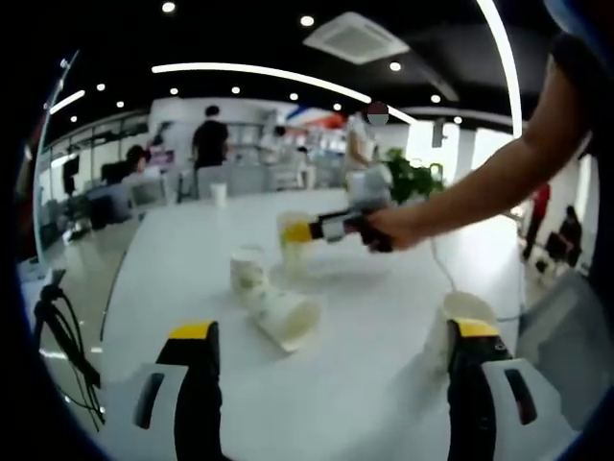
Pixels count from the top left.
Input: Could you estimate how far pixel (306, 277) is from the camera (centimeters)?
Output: 39.0 centimeters
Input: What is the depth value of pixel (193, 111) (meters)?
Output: 3.193 meters
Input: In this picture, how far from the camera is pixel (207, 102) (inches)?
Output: 130.5 inches
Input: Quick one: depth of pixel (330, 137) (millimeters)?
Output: 5263 millimeters
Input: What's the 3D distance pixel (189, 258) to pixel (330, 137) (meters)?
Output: 5.631 meters
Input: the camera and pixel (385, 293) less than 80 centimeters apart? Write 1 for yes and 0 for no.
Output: 1
